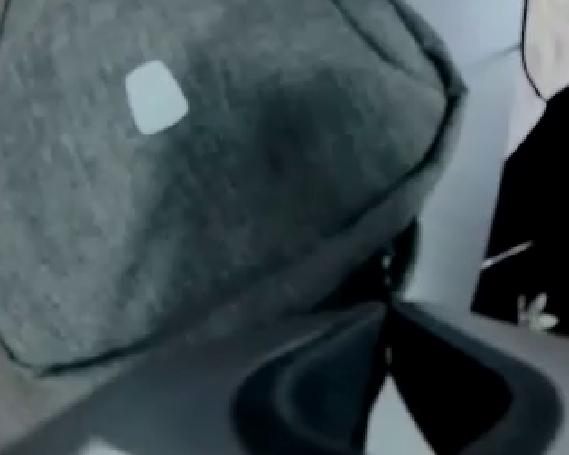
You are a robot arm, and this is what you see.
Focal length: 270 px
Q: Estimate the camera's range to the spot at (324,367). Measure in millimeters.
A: 75 mm, roughly.
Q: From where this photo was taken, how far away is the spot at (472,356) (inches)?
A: 2.3 in or so.
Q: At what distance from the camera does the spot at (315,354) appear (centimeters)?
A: About 7.3 cm.
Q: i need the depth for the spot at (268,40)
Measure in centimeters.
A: 11.2 cm from the camera.
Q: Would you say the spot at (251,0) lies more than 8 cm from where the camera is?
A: Yes
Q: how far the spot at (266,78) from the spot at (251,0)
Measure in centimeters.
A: Straight line: 4.7 cm.
